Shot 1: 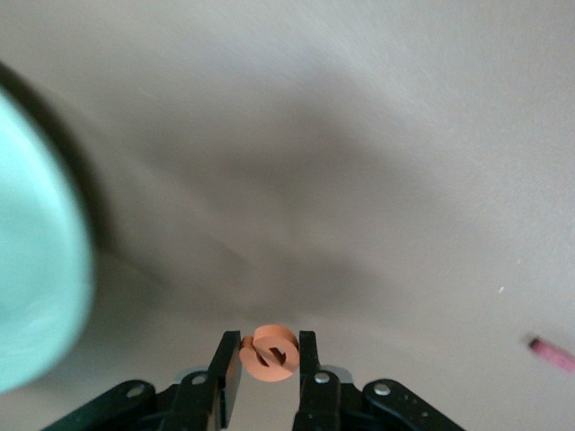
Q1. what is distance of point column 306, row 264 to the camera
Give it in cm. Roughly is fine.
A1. 18cm.

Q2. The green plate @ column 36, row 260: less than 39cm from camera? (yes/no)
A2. Yes.

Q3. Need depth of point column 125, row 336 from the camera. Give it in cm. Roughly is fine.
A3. 20cm.

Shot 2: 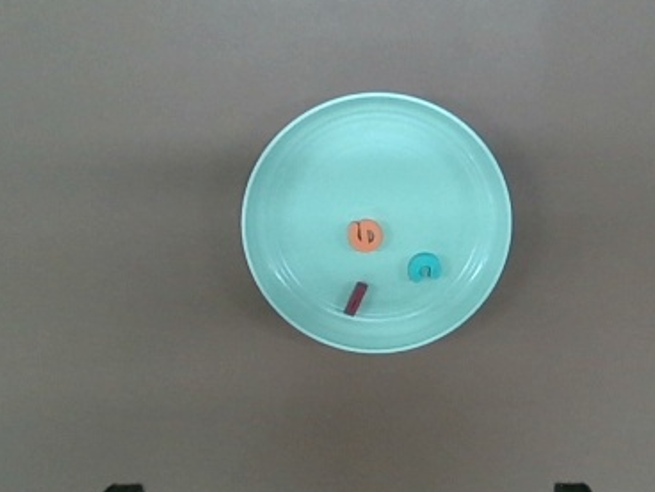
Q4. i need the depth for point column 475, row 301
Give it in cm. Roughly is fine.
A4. 52cm.

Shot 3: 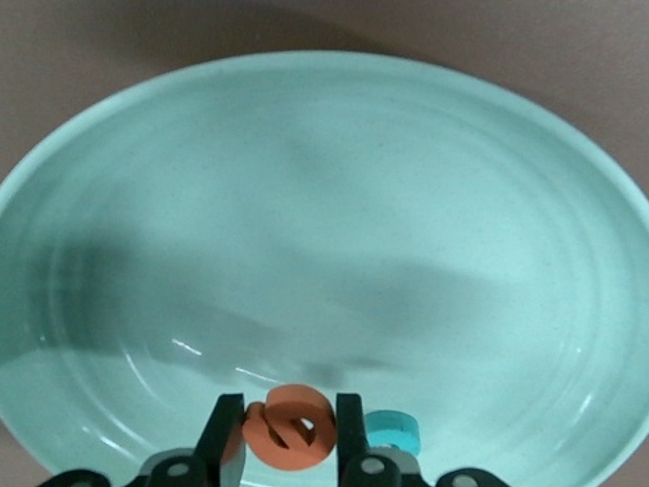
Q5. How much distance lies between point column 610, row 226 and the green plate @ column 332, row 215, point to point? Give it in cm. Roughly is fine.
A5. 7cm.

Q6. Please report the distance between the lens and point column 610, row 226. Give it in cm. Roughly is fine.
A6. 13cm.

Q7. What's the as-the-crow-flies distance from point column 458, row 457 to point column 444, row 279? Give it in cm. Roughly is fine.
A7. 8cm.

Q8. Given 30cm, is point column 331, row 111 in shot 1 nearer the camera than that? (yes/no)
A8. Yes.

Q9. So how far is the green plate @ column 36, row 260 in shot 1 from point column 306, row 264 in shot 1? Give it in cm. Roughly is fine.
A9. 14cm.

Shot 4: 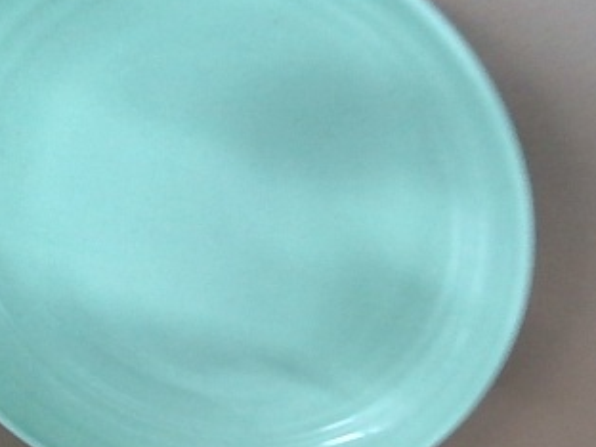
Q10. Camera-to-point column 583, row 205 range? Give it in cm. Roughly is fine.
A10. 23cm.

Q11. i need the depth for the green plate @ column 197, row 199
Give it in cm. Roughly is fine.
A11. 24cm.

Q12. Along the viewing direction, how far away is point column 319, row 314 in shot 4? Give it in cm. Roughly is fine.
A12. 25cm.

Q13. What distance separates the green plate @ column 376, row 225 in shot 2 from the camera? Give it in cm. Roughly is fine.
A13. 52cm.

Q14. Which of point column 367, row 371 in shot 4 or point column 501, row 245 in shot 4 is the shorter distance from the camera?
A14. Point column 501, row 245 in shot 4.

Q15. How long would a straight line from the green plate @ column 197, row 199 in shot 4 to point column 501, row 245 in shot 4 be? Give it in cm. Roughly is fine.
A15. 10cm.

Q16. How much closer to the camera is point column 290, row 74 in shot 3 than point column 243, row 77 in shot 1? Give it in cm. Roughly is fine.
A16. 4cm.

